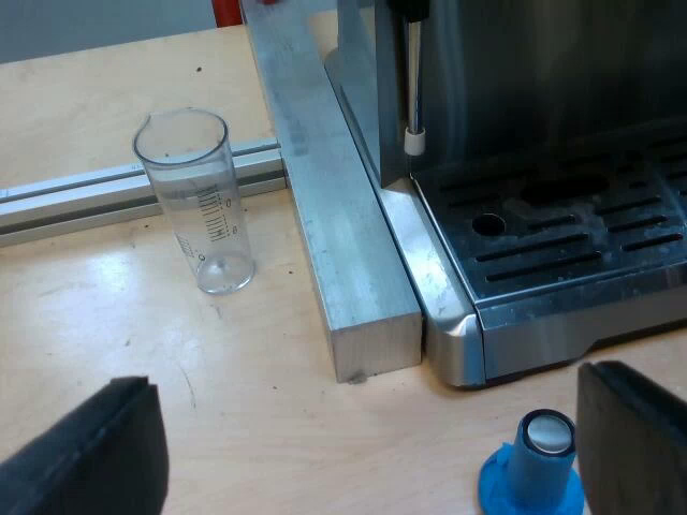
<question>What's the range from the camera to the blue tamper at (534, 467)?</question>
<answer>Close to 0.278 m.</answer>
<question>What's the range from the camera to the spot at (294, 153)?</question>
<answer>Close to 0.451 m.</answer>
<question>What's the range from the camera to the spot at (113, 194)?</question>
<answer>Close to 0.470 m.</answer>
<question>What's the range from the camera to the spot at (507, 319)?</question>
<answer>Close to 0.340 m.</answer>
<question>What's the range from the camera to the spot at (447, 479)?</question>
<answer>Close to 0.340 m.</answer>
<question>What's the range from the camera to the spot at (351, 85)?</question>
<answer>Close to 0.459 m.</answer>
